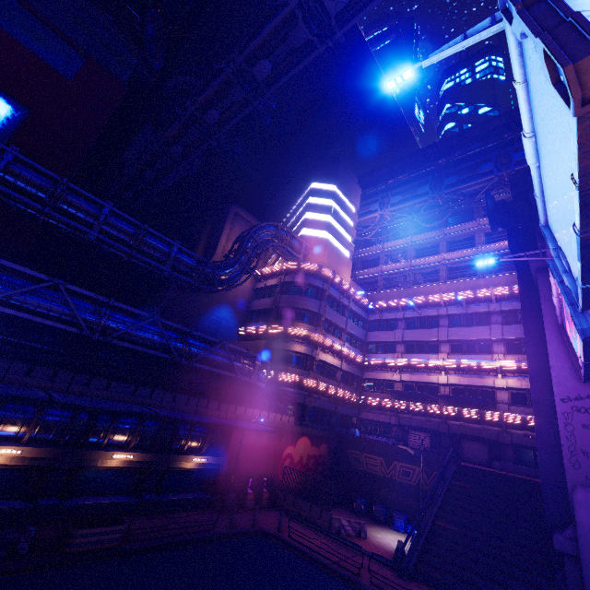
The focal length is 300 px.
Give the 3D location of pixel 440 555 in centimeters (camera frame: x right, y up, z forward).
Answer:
(824, -1477, 1673)

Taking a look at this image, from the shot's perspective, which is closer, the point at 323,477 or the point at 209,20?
the point at 323,477

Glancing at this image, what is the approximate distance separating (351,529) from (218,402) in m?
12.5

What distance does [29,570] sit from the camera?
10742 millimetres

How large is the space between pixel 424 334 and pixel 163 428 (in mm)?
28333

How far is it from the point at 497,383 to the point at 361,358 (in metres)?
13.9

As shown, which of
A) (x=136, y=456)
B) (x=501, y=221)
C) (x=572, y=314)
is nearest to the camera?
(x=572, y=314)

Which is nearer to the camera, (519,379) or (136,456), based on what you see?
(136,456)

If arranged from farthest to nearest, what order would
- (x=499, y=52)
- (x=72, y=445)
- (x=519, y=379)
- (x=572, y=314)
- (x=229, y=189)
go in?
(x=499, y=52)
(x=229, y=189)
(x=519, y=379)
(x=72, y=445)
(x=572, y=314)

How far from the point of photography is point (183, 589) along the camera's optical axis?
1141 centimetres

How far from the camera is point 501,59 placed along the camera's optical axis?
7944 cm

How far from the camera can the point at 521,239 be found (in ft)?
72.2

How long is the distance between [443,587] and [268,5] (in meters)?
28.4

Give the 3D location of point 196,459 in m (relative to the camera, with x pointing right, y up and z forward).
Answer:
(-6.55, -10.97, 19.67)

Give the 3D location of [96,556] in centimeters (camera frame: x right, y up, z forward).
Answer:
(-824, -1084, 1223)

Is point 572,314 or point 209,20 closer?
point 572,314

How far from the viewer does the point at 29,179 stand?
55.2ft

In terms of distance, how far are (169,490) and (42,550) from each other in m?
7.76

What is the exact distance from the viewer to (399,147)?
73938mm

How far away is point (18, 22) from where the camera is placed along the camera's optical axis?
25422mm

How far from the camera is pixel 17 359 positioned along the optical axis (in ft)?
46.1

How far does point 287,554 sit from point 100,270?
35.3m

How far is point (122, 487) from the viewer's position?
17109 mm
